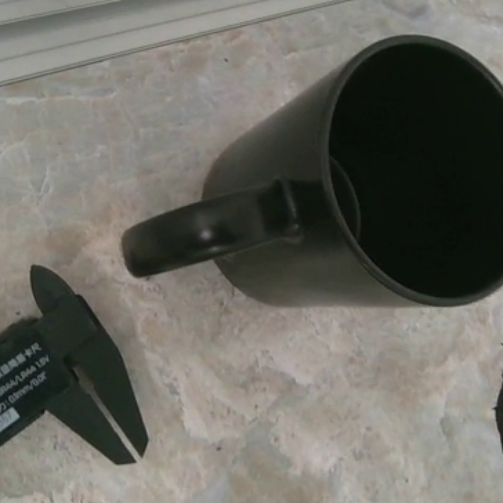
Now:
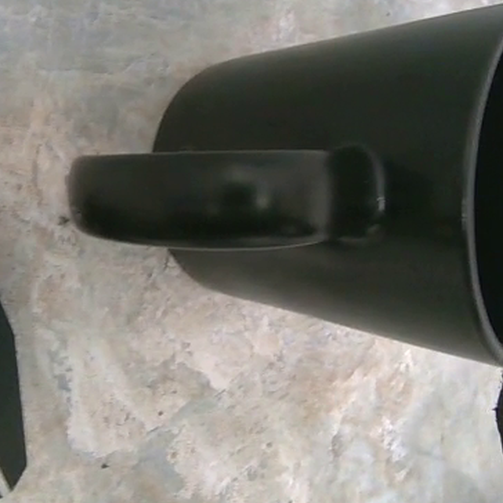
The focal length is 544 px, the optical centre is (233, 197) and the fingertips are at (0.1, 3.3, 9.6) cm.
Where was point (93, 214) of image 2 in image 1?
[130, 263]
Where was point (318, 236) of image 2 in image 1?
[260, 240]
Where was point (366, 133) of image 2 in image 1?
[282, 167]
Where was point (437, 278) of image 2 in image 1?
[348, 258]
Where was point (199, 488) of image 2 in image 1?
[307, 467]
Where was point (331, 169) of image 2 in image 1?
[258, 197]
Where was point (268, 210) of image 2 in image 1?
[217, 232]
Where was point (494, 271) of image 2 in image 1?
[469, 238]
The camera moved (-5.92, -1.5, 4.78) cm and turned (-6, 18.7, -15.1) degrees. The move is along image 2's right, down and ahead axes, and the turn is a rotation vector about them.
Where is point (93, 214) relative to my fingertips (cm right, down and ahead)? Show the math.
Same point in image 1: (130, 263)
Lens distortion: small
Without the rotation = (130, 263) rotated by (6, -18.7, 15.1) degrees = (-79, 153)
Parallax in x = -79 − 93 = -172 px
Pixels from centre = -79 − 233 = -312 px
Depth = (focal length × move right − pixels from centre × move ahead) / parallax = (544 × (-5.92) − (-312) × 4.78) / (-172) = (-3220.48 − (-1491.36)) / (-172) = -1729.12 / (-172) = 10.1 cm
Right of the camera = (x − centre x) × depth / focal length = (93 − 233) × 10.1 / 544 = -2.6 cm
Down from the camera = (y − centre y) × depth / focal length = (214 − 197) × 10.1 / 544 = 0.3 cm
Offset = (right, down, depth) − fingertips = (-2.6, 0.3, 10.1) − (0.1, 3.3, 9.6) = (-2.7, -3.0, 0.5) cm
Is that point where the fingertips would close? no
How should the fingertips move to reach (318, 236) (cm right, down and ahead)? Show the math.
Same point in image 1: (260, 240)
Lens distortion: small
Without the rotation = (260, 240) rotated by (6, -18.7, 15.1) degrees = (75, 165)
Parallax in x = 75 − 318 = -243 px
Pixels from centre = 75 − 233 = -158 px
Depth = (focal length × move right − pixels from centre × move ahead) / parallax = (544 × (-5.92) − (-158) × 4.78) / (-243) = (-3220.48 − (-755.24)) / (-243) = -2465.24 / (-243) = 10.1 cm
Right of the camera = (x − centre x) × depth / focal length = (318 − 233) × 10.1 / 544 = 1.6 cm
Down from the camera = (y − centre y) × depth / focal length = (236 − 197) × 10.1 / 544 = 0.7 cm
Offset = (right, down, depth) − fingertips = (1.6, 0.7, 10.1) − (0.1, 3.3, 9.6) = (1.5, -2.6, 0.5) cm
Is that point where the fingertips would close? no
